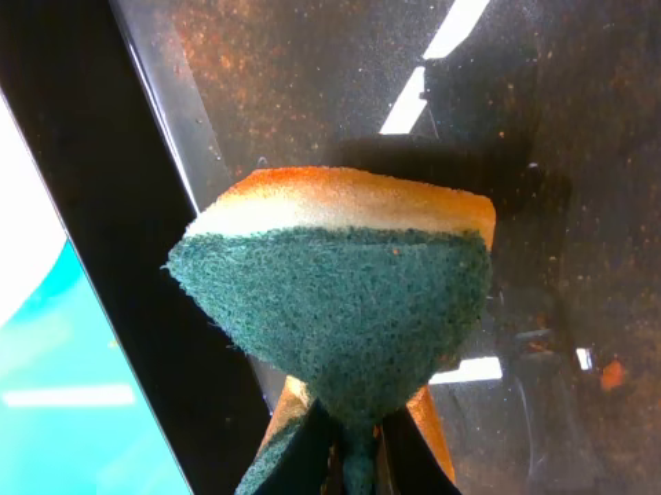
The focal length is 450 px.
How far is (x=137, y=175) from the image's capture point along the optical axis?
0.430 ft

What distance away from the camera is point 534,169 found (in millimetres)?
114

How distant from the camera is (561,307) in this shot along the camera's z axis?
0.404 feet

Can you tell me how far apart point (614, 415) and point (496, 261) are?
0.200 ft

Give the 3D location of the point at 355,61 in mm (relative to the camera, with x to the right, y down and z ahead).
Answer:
(7, -50, 119)

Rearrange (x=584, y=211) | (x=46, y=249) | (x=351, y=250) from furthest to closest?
(x=46, y=249) → (x=584, y=211) → (x=351, y=250)

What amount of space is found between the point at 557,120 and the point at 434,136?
0.03m

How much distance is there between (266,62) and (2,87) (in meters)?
0.06

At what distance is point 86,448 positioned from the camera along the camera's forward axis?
8.04 inches

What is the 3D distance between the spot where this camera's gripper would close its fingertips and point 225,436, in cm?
6.7

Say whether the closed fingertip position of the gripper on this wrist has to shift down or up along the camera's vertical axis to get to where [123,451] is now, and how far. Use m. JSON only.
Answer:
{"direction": "down", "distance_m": 0.054}

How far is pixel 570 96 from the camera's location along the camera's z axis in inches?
4.16

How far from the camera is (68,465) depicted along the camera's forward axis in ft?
0.69

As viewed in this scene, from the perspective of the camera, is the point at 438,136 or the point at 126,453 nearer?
the point at 438,136

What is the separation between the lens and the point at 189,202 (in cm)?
14.5

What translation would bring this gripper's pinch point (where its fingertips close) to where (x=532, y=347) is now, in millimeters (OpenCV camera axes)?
(55, -5, 35)

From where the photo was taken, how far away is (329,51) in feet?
0.39

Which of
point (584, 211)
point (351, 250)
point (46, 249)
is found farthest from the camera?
point (46, 249)

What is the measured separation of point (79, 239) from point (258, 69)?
65mm

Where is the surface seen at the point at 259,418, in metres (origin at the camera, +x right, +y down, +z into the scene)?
(-0.025, 0.060, 0.158)

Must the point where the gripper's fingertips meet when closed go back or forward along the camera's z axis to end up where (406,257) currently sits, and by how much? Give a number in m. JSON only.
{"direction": "back", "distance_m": 0.023}

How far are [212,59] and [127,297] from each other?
0.232ft

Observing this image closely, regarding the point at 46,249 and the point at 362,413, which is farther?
the point at 46,249

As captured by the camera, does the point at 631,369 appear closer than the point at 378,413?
No

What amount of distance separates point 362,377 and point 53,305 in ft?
0.51

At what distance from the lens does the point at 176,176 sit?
0.470ft

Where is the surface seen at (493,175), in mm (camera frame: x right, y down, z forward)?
(44, -19, 117)
